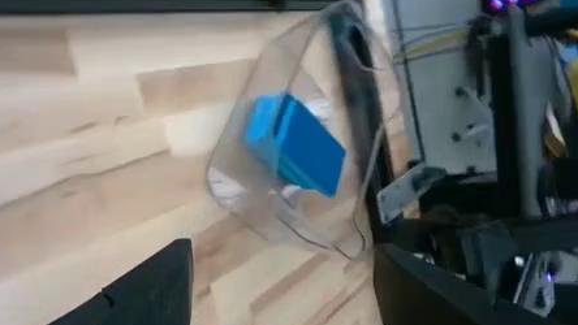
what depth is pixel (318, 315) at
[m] 0.555m
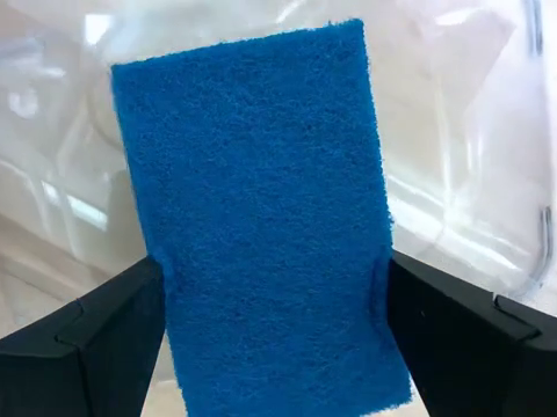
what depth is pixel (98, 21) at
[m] 0.132m
